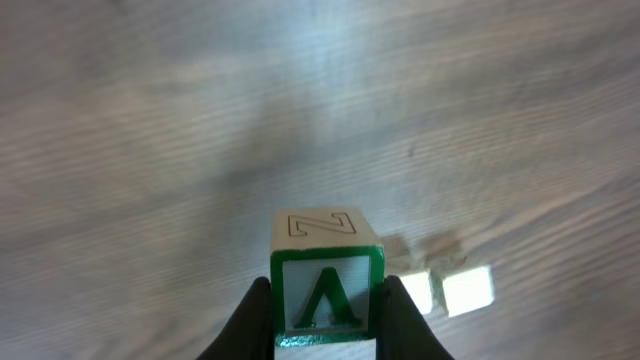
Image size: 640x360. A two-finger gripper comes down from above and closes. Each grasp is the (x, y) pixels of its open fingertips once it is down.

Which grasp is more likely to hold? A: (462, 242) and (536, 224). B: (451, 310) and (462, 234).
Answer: B

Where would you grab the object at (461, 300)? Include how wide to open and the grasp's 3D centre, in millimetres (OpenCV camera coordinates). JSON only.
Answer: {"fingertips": [[415, 285], [488, 263]], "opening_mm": 57, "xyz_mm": [96, 69, 238]}

